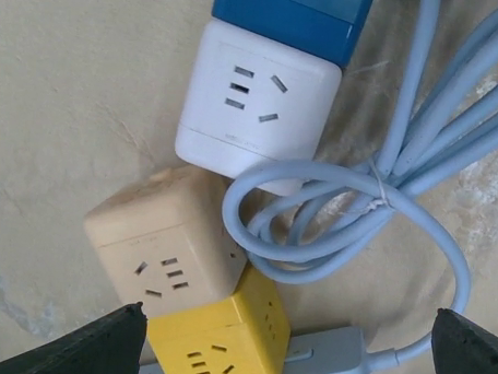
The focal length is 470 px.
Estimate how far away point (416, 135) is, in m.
0.18
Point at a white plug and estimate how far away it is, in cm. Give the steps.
Position in the image: (263, 86)
Opposite edges: (229, 176), (277, 43)
Apparent size = √((277 − 229)² + (176 − 43)²) = 141 px
Actual size ≈ 5.5 cm
Distance = focal length × actual size / apparent size = 470 × 5.5 / 141 = 18.3 cm
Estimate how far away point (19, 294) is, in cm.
30.7
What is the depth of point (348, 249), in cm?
22.6
